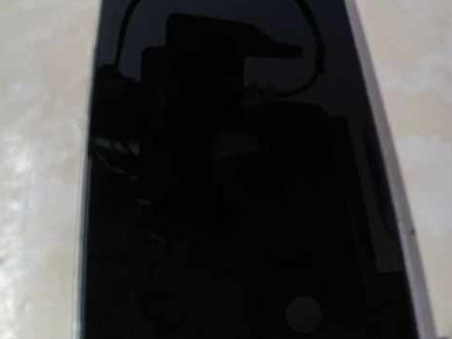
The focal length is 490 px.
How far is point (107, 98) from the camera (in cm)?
13.0
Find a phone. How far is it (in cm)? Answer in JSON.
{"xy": [246, 227], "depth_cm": 10.9}
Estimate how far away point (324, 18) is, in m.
0.136
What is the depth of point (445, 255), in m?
0.108
